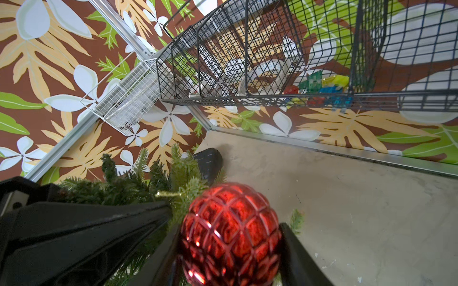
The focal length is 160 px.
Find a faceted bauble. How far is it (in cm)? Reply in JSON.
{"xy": [230, 232], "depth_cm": 6.8}
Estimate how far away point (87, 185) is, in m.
0.154
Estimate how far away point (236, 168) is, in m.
0.599
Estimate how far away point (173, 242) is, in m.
0.077
